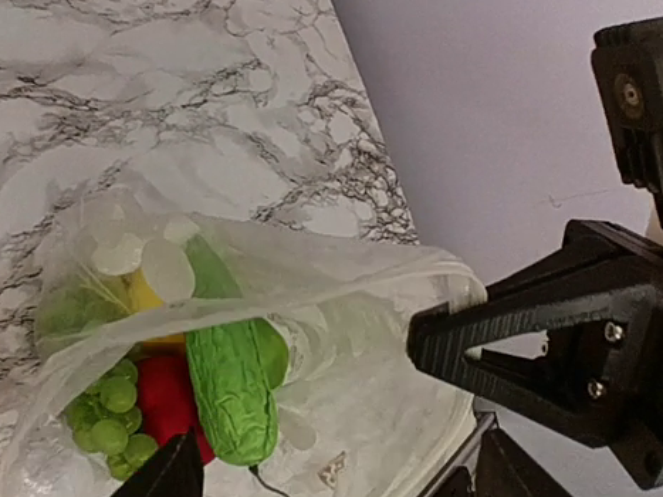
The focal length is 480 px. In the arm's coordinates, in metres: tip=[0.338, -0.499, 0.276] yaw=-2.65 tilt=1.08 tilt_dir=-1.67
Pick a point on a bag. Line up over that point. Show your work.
Bag: at (371, 426)
Going straight down, the gripper lands at: (96, 412)
Offset right in the picture ≈ 0.318 m
Offset up in the picture ≈ -0.018 m
Picture right, in the arm's axes = (cos(yaw), sin(yaw)) = (cos(-2.65), sin(-2.65)) = (-0.882, -0.472)
Picture up, in the arm's axes = (-sin(yaw), cos(yaw)) = (0.472, -0.882)
Move = offset right × picture right + offset up × picture up = 0.318 × (-0.882, -0.472) + (-0.018) × (0.472, -0.882) = (-0.289, -0.134) m
New position = tip + move = (0.338, -0.499) + (-0.289, -0.134) = (0.049, -0.633) m
Length of the move = √((-0.289)² + (-0.134)²) = 0.319 m
Already lined up (within 0.02 m)? 0.319 ≥ 0.02, so no
